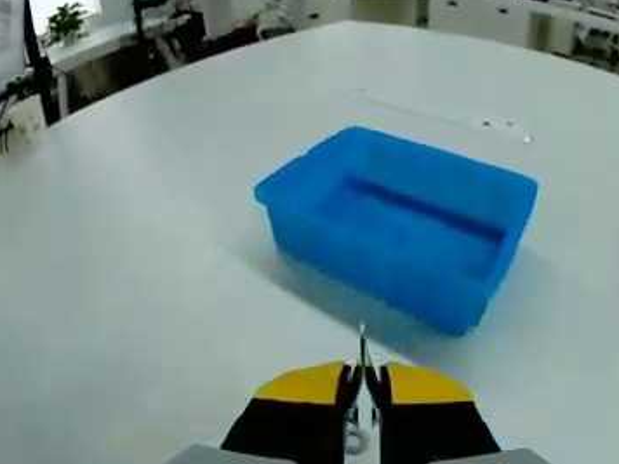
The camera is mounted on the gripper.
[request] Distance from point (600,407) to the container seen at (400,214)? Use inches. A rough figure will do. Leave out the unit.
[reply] 8
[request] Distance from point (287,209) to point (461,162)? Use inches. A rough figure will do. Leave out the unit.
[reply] 5
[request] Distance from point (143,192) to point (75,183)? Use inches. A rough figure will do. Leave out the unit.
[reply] 5
